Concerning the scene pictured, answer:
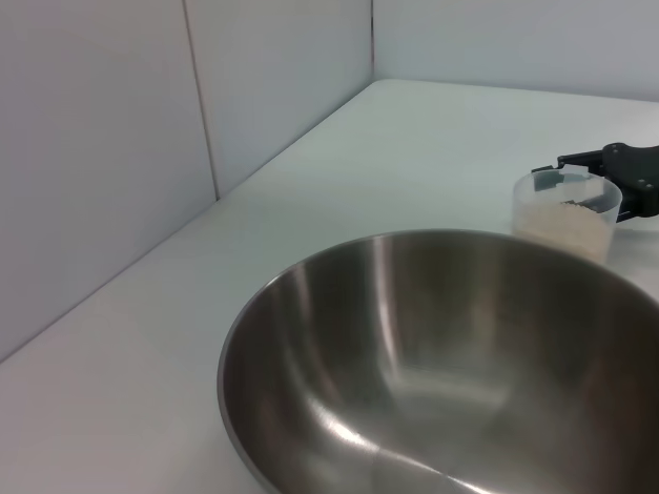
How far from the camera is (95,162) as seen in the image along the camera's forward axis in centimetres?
48.0

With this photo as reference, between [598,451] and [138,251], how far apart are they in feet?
1.251

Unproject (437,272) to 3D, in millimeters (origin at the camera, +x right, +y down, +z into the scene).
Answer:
(68, 16, 401)

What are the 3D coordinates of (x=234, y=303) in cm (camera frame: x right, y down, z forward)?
(-7.2, 4.3, 48.9)

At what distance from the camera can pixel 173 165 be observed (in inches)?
22.02

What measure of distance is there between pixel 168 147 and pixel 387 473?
334mm

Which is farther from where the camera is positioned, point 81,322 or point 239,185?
point 239,185

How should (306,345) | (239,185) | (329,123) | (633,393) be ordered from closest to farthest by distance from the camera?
(633,393), (306,345), (239,185), (329,123)

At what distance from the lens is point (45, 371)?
43.9 centimetres

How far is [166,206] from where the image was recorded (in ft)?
1.851

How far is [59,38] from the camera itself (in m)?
0.426

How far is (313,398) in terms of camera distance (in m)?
0.372

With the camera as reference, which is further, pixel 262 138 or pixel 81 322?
pixel 262 138

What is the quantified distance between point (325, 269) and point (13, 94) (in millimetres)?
227

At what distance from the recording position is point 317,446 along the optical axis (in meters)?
0.360

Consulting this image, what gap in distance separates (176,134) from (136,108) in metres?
0.054

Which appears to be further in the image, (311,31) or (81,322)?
(311,31)

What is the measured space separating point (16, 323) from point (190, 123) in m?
0.222

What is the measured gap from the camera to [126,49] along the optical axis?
1.579 ft

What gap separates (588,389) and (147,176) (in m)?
0.369

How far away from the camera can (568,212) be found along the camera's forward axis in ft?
1.461

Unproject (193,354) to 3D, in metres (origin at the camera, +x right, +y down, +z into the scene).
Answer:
(-0.094, 0.075, 0.443)

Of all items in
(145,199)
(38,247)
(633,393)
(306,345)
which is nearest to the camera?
(633,393)
